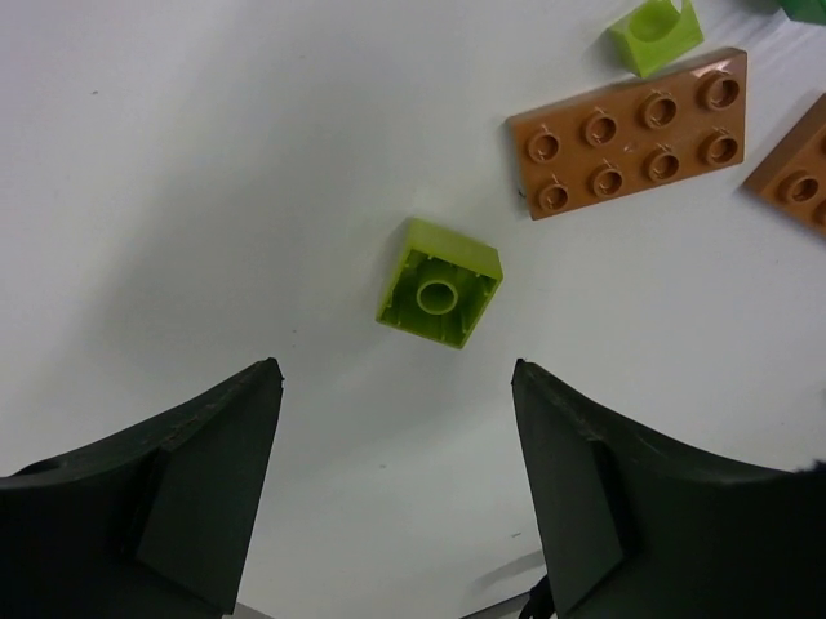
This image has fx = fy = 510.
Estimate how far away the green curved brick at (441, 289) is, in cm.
17.3
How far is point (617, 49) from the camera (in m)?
0.139
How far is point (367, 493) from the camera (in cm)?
25.8
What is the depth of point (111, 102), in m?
0.152
